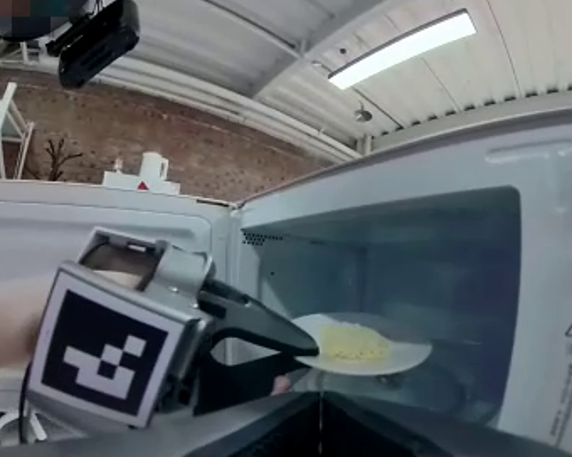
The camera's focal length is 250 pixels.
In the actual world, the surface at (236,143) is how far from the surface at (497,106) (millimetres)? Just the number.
2830
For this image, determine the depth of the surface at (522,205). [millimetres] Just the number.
76
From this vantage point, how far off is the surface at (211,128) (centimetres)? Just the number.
255.6
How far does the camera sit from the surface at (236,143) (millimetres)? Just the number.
2715
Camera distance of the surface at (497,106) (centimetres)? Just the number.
207.7
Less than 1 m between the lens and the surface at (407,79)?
no
